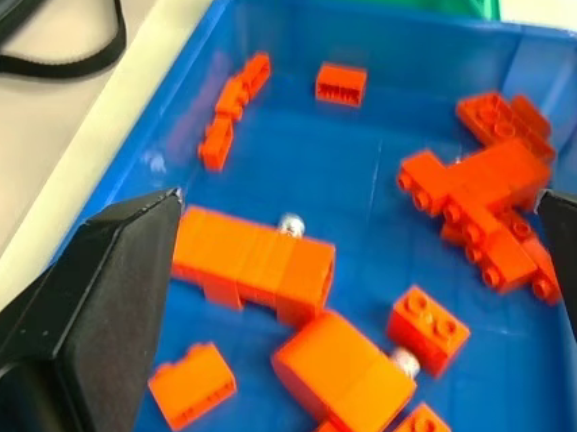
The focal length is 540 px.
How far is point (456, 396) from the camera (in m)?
0.219
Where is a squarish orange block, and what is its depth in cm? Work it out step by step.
Position in the image: (420, 327)
Edges: (395, 305), (455, 355)
Span in pixels = √((455 - 395)² + (355 - 305)²) = 78 px
True span ≈ 3.0 cm
Depth = focal length · true span / span in pixels = 540 · 3.0 / 78 = 20.8 cm
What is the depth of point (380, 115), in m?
0.328
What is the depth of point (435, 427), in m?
0.194
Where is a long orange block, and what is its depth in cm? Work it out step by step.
Position in the image: (187, 388)
Edges: (158, 405), (224, 364)
Span in pixels = √((224 - 158)² + (405 - 364)²) = 78 px
True span ≈ 2.8 cm
Depth = focal length · true span / span in pixels = 540 · 2.8 / 78 = 19.4 cm
